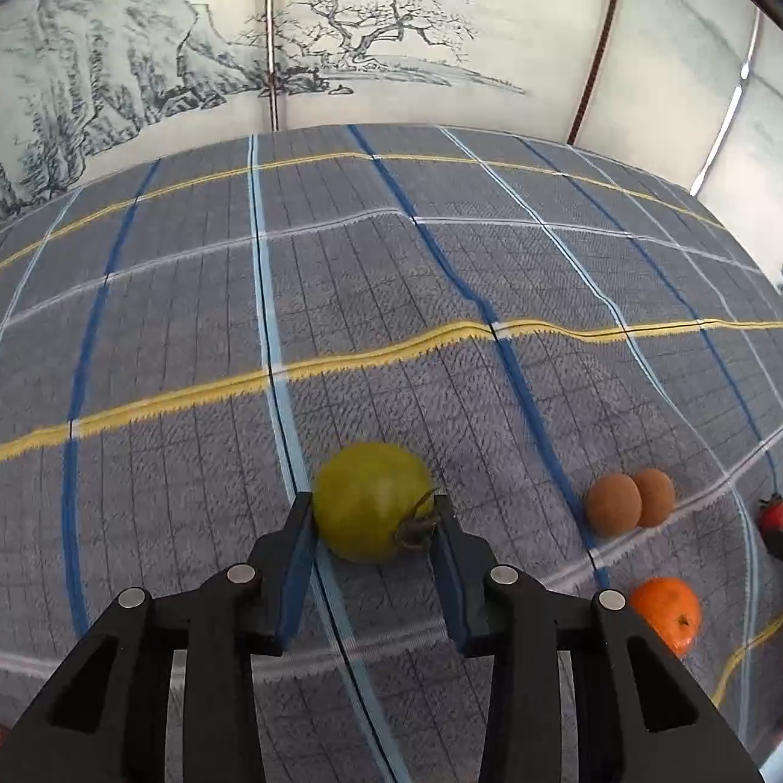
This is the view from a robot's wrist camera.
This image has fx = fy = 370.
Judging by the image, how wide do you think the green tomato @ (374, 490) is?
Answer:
0.035 m
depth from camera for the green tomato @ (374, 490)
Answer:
0.102 m
